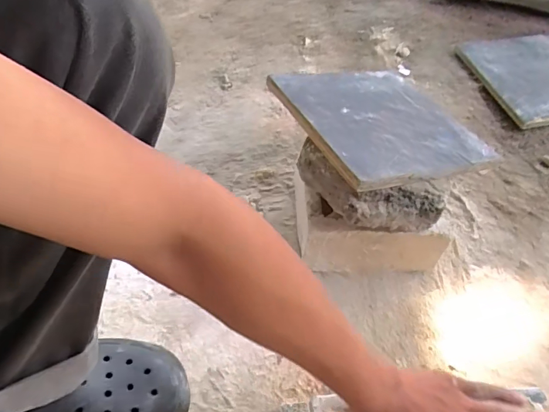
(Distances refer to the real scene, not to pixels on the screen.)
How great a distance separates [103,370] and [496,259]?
0.568 m

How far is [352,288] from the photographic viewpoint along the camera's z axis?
63.8cm

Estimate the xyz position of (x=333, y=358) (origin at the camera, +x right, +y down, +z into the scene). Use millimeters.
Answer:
(44, 113, 332)

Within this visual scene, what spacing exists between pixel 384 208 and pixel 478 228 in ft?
0.837

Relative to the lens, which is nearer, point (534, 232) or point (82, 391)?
point (82, 391)

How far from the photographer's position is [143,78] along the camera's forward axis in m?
0.272

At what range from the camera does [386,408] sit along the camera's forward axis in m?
0.367

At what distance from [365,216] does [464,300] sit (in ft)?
0.728

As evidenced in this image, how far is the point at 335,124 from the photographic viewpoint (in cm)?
58.6

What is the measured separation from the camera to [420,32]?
3.376ft

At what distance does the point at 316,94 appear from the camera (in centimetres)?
63.7

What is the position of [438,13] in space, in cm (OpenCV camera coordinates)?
(39.8, -46.7, 108.8)

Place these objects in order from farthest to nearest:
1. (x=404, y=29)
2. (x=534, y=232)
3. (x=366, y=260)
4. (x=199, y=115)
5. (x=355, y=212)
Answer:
(x=404, y=29)
(x=199, y=115)
(x=534, y=232)
(x=366, y=260)
(x=355, y=212)

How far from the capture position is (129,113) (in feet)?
0.918

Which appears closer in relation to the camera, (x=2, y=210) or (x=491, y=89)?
(x=2, y=210)

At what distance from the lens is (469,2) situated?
111.6 centimetres

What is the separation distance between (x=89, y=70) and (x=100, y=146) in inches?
1.94

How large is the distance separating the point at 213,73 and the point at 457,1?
2.153 ft

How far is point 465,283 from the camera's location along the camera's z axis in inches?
26.01

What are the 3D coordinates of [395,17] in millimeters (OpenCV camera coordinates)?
(289, -453, 1077)

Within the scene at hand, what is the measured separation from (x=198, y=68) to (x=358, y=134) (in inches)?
18.47

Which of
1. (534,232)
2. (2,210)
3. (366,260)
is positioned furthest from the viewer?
(534,232)

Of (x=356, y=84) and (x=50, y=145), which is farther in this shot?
(x=356, y=84)
